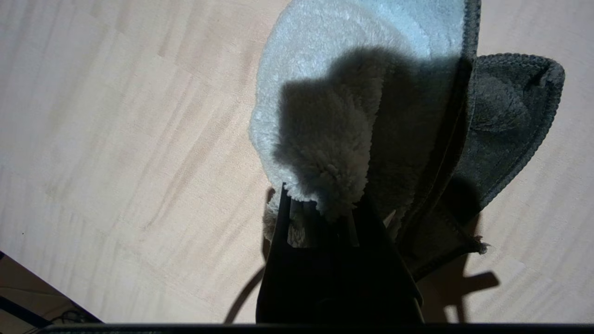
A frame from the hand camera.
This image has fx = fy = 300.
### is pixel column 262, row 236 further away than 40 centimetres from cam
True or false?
false

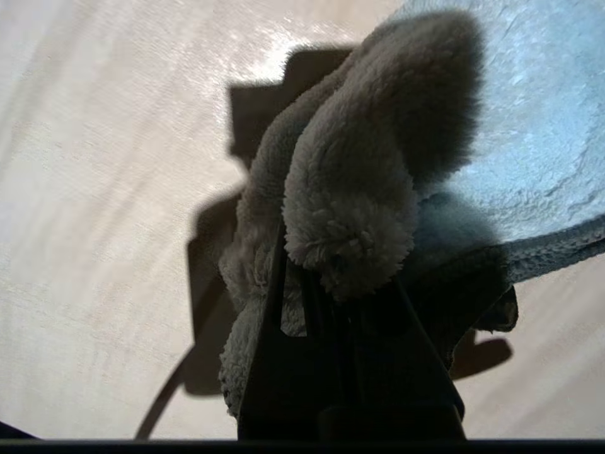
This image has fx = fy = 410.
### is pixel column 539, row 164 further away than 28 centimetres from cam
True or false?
false

